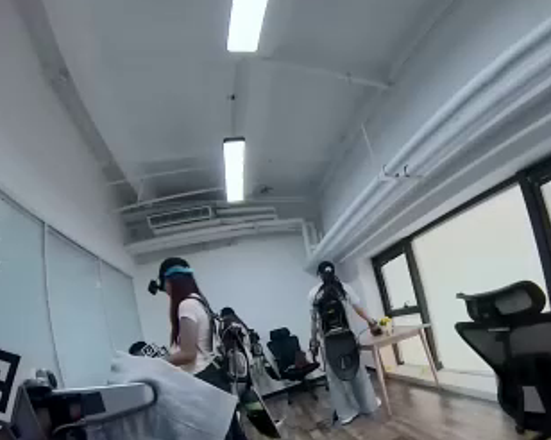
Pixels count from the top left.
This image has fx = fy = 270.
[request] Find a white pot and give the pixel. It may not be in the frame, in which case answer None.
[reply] None
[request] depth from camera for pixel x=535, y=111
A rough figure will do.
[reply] 119 centimeters
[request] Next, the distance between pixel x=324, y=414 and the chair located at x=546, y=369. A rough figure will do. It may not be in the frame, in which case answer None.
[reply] 253 centimeters
